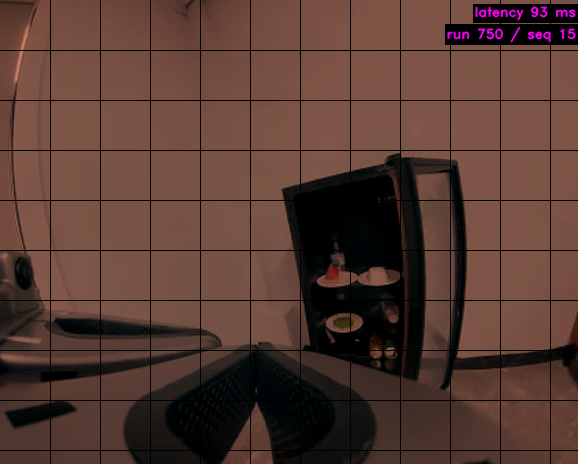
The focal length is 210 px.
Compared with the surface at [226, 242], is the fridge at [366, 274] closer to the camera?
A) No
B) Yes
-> B)
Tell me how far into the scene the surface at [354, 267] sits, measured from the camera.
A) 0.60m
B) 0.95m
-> B)
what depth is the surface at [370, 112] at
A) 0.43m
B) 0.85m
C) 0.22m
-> B)
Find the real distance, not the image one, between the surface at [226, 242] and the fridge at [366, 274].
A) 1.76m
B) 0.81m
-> B)
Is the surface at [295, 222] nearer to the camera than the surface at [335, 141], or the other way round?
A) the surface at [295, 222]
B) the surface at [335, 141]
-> A)
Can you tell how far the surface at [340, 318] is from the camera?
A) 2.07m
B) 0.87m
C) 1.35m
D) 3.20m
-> B)
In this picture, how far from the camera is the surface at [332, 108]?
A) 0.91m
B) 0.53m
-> A)
